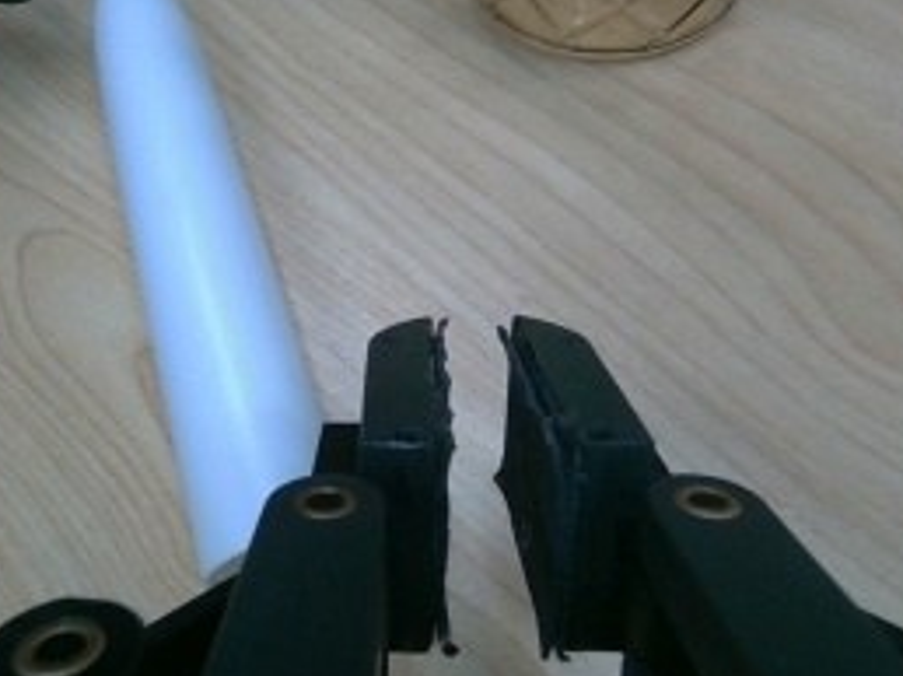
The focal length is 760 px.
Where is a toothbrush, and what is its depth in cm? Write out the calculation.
Location: (232, 366)
Opposite edges: (136, 251), (259, 225)
Span in the image = √((259 - 136)² + (251 - 225)²) = 126 px
True span ≈ 2.3 cm
Depth = focal length · true span / span in the image = 760 · 2.3 / 126 = 13.9 cm
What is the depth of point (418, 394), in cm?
8.4
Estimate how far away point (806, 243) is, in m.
0.151
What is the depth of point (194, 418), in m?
0.125
